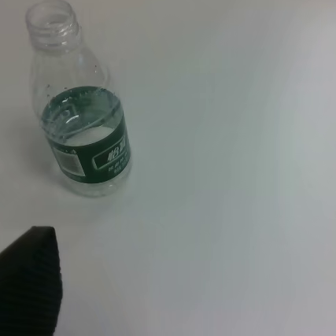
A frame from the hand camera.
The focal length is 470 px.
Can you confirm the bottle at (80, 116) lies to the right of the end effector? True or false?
False

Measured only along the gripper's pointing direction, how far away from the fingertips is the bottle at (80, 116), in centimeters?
Roughly 20.8 cm ahead of the tips.

